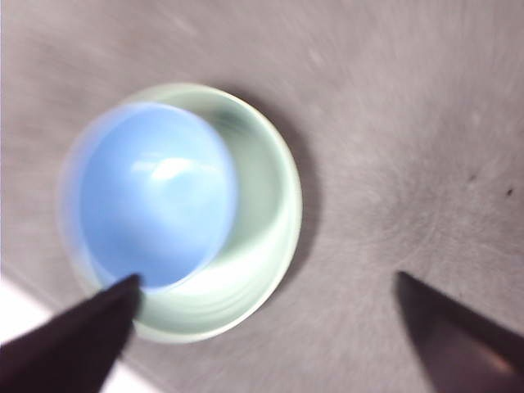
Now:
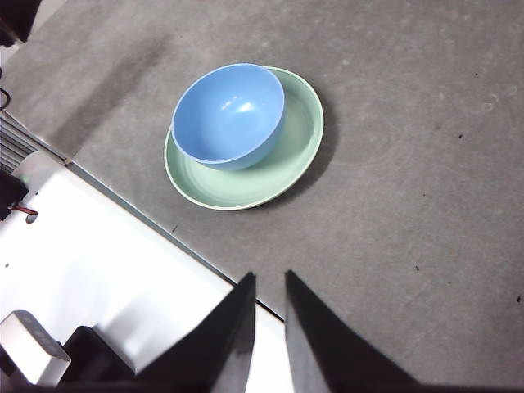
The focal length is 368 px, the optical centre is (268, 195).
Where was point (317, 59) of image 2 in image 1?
[272, 55]
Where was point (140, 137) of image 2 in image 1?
[42, 204]
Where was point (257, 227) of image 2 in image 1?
[228, 344]
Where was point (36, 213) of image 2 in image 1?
out of view
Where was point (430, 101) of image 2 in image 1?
[458, 129]
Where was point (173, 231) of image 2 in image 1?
hidden
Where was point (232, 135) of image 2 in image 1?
[168, 202]
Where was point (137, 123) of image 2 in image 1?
[32, 180]
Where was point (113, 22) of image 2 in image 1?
out of view
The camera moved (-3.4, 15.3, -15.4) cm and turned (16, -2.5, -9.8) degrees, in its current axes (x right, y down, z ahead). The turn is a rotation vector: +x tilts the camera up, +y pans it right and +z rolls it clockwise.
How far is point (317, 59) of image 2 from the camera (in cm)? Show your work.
Match in image 1: (272, 55)
Lens distortion: small
Without the rotation = (272, 55) rotated by (-16, 2.5, 9.8) degrees = (301, 167)
Disparity in y = 167 - 59 = 108 px
Pixels from centre = 167 - 195 = -28 px
Depth = (focal length * move down - pixels from centre * move ahead) / disparity = (368 * 15.3 - (-28) * (-15.4)) / 108 = (5630.4 - 431.2) / 108 = 5199.2 / 108 = 48.1 cm
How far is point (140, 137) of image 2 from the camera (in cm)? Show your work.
Match in image 1: (42, 204)
Lens distortion: small
Without the rotation = (42, 204) rotated by (-16, 2.5, 9.8) degrees = (50, 270)
Disparity in y = 270 - 137 = 133 px
Pixels from centre = 270 - 195 = 75 px
Depth = (focal length * move down - pixels from centre * move ahead) / disparity = (368 * 15.3 - 75 * (-15.4)) / 133 = (5630.4 - (-1155)) / 133 = 6785.4 / 133 = 51.0 cm
